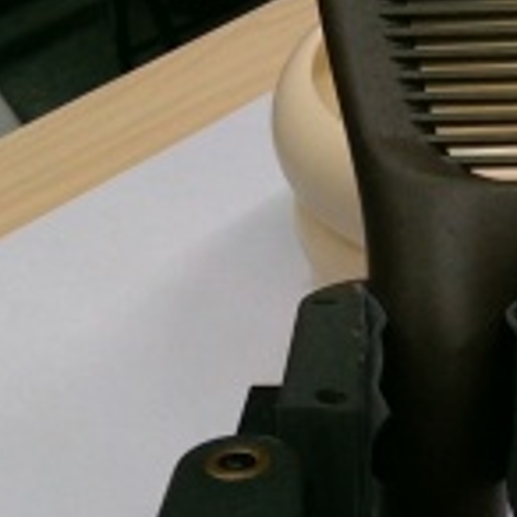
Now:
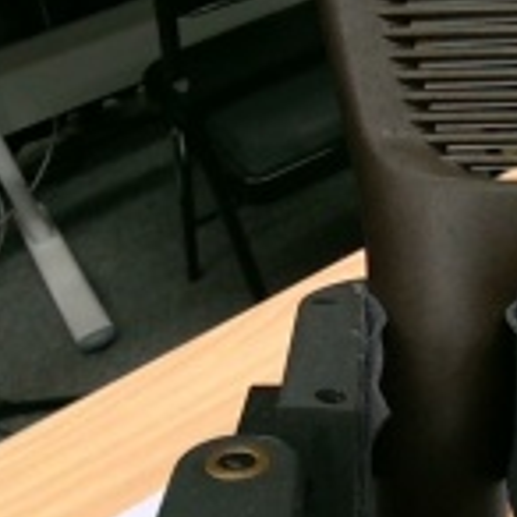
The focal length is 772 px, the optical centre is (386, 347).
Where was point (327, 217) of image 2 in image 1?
hidden
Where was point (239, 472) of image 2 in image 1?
on the gripper
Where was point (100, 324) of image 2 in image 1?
hidden
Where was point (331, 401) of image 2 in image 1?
on the gripper
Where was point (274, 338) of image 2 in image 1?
[209, 67]
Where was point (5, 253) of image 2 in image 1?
out of view
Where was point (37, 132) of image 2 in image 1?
out of view
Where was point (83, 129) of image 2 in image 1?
out of view
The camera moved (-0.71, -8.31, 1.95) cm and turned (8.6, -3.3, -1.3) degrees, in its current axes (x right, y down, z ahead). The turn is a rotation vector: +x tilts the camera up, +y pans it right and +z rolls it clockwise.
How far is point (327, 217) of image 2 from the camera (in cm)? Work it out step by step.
Same point in image 1: hidden, so can't triangulate
Depth ~ 158.3 cm
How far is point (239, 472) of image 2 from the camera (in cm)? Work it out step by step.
Same point in image 1: it moves with the camera, so can't triangulate
Depth ~ 7.3 cm
